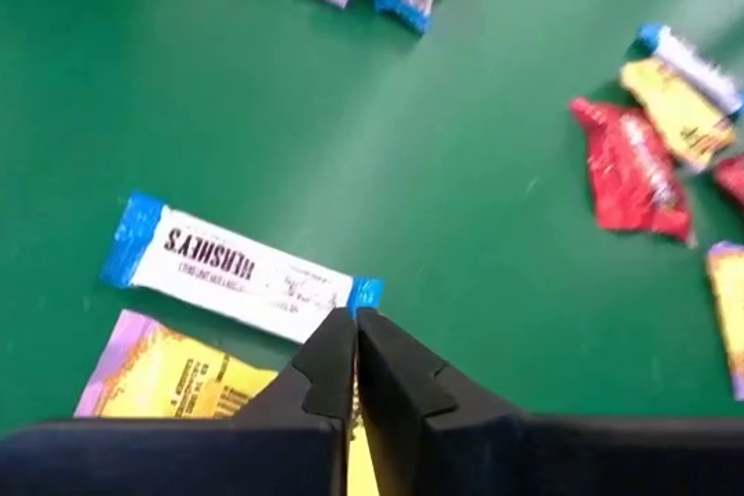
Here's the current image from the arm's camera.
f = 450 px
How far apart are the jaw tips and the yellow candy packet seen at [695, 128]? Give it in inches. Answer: ~11.5 in
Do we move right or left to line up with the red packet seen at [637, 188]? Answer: Right
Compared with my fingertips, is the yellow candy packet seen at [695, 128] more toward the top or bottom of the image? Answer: Top
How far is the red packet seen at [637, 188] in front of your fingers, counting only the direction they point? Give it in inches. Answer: ~5.4 in
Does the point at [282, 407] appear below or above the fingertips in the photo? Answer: Below
